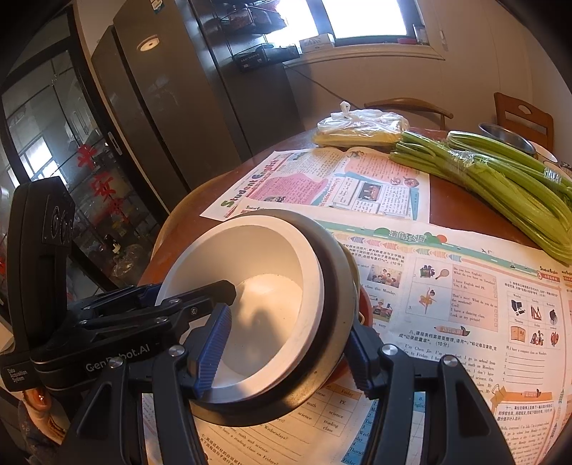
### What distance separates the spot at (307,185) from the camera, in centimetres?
About 35.8 cm from the camera.

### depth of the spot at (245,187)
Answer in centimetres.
The depth is 43.1 cm.

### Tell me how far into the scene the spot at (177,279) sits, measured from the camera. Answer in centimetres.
Around 13.9 cm.

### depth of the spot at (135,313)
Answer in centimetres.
9.5 cm or so.

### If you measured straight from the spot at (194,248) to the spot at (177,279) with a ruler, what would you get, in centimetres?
2.5 cm

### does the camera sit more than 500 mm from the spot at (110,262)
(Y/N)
Y

